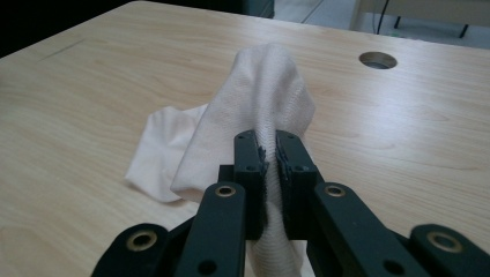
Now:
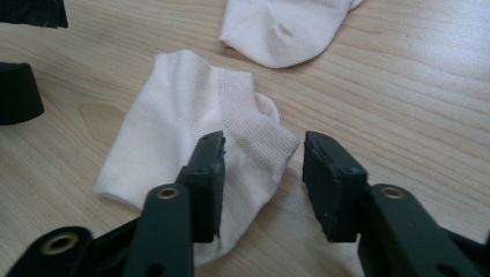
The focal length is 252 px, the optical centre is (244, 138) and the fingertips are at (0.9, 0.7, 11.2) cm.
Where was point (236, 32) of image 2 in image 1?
[138, 173]
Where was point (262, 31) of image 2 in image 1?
[157, 172]
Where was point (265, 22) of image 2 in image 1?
[160, 165]
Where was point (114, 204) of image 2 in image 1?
out of view
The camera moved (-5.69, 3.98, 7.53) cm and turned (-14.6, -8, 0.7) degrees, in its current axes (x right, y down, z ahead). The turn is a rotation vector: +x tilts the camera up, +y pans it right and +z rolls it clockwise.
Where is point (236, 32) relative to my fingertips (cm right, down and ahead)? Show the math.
Match in image 1: (138, 173)
Lens distortion: small
Corrected for the turn = (138, 173) rotated by (14.6, 8, -0.7) degrees = (178, 109)
Parallax in y = 109 − 32 = 77 px
Pixels from centre = 109 − 138 = -29 px
Depth = (focal length × move down − pixels from centre × move ahead) / parallax = (252 × 3.98 − (-29) × 7.53) / 77 = (1002.96 − (-218.37)) / 77 = 1221.33 / 77 = 15.9 cm
Right of the camera = (x − centre x) × depth / focal length = (236 − 244) × 15.9 / 252 = -0.5 cm
Down from the camera = (y − centre y) × depth / focal length = (32 − 138) × 15.9 / 252 = -6.7 cm
From the fingertips = (right, down, depth) − fingertips = (-0.5, -6.7, 15.9) − (0.9, 0.7, 11.2) = (-1.4, -7.4, 4.7) cm
Would closing now pinch that exact spot? no
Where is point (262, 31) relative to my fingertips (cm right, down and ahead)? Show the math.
Match in image 1: (157, 172)
Lens distortion: small
Corrected for the turn = (157, 172) rotated by (14.6, 8, -0.7) degrees = (195, 108)
Parallax in y = 108 − 31 = 77 px
Pixels from centre = 108 − 138 = -30 px
Depth = (focal length × move down − pixels from centre × move ahead) / parallax = (252 × 3.98 − (-30) × 7.53) / 77 = (1002.96 − (-225.9)) / 77 = 1228.86 / 77 = 16.0 cm
Right of the camera = (x − centre x) × depth / focal length = (262 − 244) × 16.0 / 252 = 1.1 cm
Down from the camera = (y − centre y) × depth / focal length = (31 − 138) × 16.0 / 252 = -6.8 cm
From the fingertips = (right, down, depth) − fingertips = (1.1, -6.8, 16.0) − (0.9, 0.7, 11.2) = (0.2, -7.5, 4.8) cm
Would closing now pinch that exact spot? no
